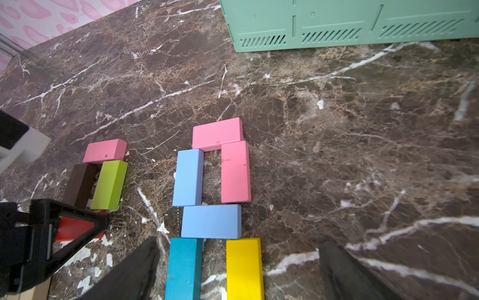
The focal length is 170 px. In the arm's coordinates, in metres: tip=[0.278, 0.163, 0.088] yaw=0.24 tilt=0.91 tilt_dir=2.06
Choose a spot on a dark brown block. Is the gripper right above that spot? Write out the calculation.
Dark brown block: at (75, 196)
Spot straight below the gripper: (260, 239)
Gap right in the picture ≈ -0.253 m
Gap up in the picture ≈ 0.044 m
Picture right, in the arm's axes = (cos(yaw), sin(yaw)) = (cos(0.24), sin(0.24)) = (0.971, 0.238)
Picture up, in the arm's axes = (-sin(yaw), cos(yaw)) = (-0.238, 0.971)
Move = gap right · picture right + gap up · picture up = -0.253 · (0.971, 0.238) + 0.044 · (-0.238, 0.971) = (-0.256, -0.017) m
New position = tip + move = (0.278, 0.163) + (-0.256, -0.017) = (0.022, 0.146) m
Length of the move = √((-0.256)² + (-0.017)²) = 0.257 m
Lined up (within 0.02 m)? 0.257 ≥ 0.02, so no
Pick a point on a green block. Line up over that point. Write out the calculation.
Green block: at (107, 195)
Spot straight below the gripper: (260, 239)
Gap right in the picture ≈ -0.195 m
Gap up in the picture ≈ 0.044 m
Picture right, in the arm's axes = (cos(yaw), sin(yaw)) = (cos(0.24), sin(0.24)) = (0.971, 0.238)
Picture up, in the arm's axes = (-sin(yaw), cos(yaw)) = (-0.238, 0.971)
Move = gap right · picture right + gap up · picture up = -0.195 · (0.971, 0.238) + 0.044 · (-0.238, 0.971) = (-0.200, -0.004) m
New position = tip + move = (0.278, 0.163) + (-0.200, -0.004) = (0.078, 0.159) m
Length of the move = √((-0.200)² + (-0.004)²) = 0.200 m
Lined up to begin with (within 0.02 m)? 0.200 ≥ 0.02, so no
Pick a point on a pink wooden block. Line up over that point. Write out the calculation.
Pink wooden block: at (107, 150)
Spot straight below the gripper: (260, 239)
Gap right in the picture ≈ -0.216 m
Gap up in the picture ≈ 0.103 m
Picture right, in the arm's axes = (cos(yaw), sin(yaw)) = (cos(0.24), sin(0.24)) = (0.971, 0.238)
Picture up, in the arm's axes = (-sin(yaw), cos(yaw)) = (-0.238, 0.971)
Move = gap right · picture right + gap up · picture up = -0.216 · (0.971, 0.238) + 0.103 · (-0.238, 0.971) = (-0.234, 0.049) m
New position = tip + move = (0.278, 0.163) + (-0.234, 0.049) = (0.044, 0.212) m
Length of the move = √((-0.234)² + 0.049²) = 0.239 m
Lined up to begin with (within 0.02 m)? 0.239 ≥ 0.02, so no
